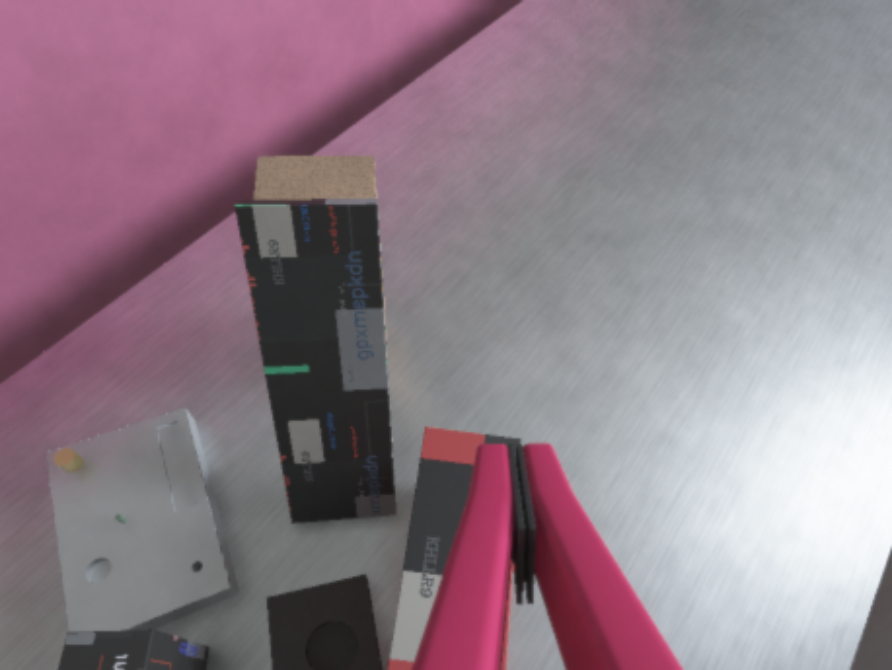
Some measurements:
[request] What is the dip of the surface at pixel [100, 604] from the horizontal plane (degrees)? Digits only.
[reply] 0
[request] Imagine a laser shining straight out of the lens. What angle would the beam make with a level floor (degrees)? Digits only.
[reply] 57
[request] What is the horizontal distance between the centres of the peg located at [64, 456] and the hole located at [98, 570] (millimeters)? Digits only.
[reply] 89
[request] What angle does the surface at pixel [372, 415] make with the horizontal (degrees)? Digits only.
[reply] 59
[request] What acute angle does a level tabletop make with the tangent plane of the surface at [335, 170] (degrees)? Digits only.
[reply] 0
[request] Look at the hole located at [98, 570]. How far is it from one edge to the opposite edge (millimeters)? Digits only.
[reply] 17
